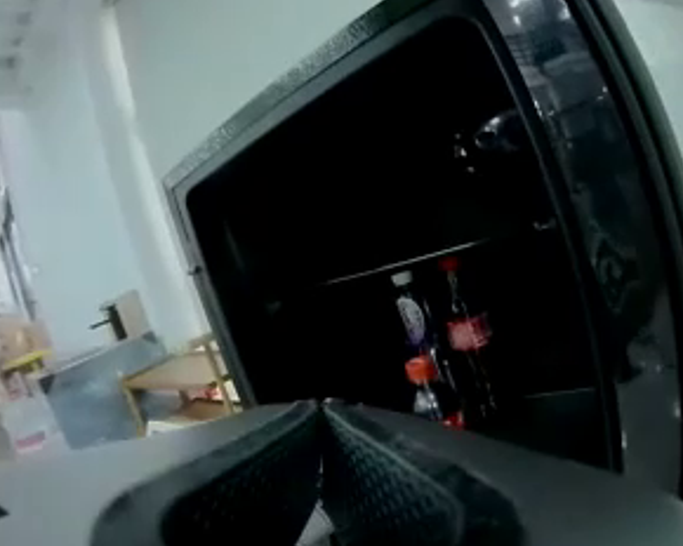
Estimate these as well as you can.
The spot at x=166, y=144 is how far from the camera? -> 1455 mm
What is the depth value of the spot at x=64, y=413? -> 1075 mm
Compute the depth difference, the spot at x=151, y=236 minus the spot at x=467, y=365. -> 1007 mm
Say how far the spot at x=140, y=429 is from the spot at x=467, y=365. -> 1342 mm
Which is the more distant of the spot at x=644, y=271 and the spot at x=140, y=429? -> The spot at x=140, y=429
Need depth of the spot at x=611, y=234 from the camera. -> 126 mm
